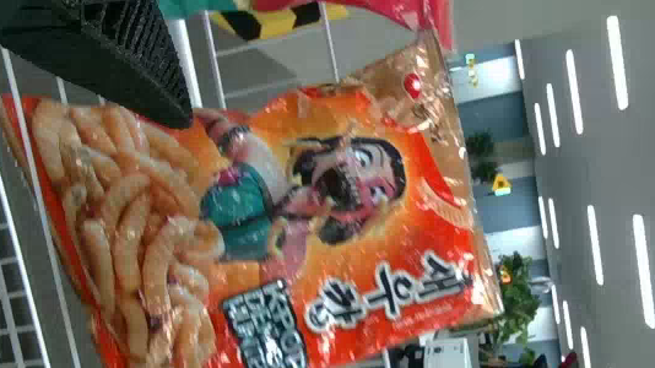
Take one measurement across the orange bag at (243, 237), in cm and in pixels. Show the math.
Physical size ≈ 19.0 cm
Edges: (73, 278), (470, 184)
Size in the image = sqrt((470 - 73)^2 + (278 - 184)^2) = 408 px
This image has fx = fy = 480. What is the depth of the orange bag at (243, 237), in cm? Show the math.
Depth = focal length * physical size / size in the image = 480 * 19.0 / 408 = 22.4 cm
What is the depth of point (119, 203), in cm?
19.5
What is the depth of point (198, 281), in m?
0.207
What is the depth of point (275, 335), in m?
0.228
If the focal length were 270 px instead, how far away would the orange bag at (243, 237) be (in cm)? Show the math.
Depth = focal length * physical size / size in the image = 270 * 19.0 / 408 = 12.6 cm
